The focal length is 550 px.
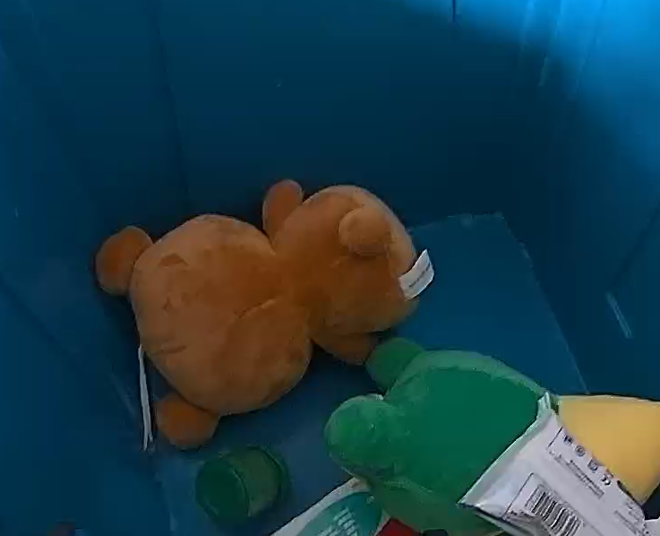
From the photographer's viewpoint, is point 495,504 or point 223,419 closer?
point 495,504

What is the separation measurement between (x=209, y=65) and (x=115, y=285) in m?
0.142

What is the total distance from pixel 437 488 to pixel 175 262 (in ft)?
0.609

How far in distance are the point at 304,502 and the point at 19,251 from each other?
0.217 m

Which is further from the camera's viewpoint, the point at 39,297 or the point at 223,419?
the point at 223,419

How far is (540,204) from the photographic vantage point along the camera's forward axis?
1.355ft

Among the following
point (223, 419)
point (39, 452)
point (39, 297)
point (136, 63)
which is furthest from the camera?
point (223, 419)

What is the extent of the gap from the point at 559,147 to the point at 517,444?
235 mm

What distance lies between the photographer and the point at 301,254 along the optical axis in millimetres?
316

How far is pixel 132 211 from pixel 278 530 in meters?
0.224

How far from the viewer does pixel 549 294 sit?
1.359ft

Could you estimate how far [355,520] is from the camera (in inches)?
11.71

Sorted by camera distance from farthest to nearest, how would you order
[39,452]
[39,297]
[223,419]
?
1. [223,419]
2. [39,297]
3. [39,452]

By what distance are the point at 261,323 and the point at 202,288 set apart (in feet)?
0.124

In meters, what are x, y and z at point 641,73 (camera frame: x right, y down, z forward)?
(0.187, -0.126, 0.278)

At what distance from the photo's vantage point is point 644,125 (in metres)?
0.287

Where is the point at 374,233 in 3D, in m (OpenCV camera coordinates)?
(0.025, -0.019, 0.304)

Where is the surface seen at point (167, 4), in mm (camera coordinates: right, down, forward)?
(-78, -143, 259)

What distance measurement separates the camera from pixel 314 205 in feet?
1.070

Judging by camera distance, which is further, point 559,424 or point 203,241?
point 203,241

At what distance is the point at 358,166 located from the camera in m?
0.383

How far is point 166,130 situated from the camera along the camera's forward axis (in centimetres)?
31.4

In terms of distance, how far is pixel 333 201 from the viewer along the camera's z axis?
0.322 m
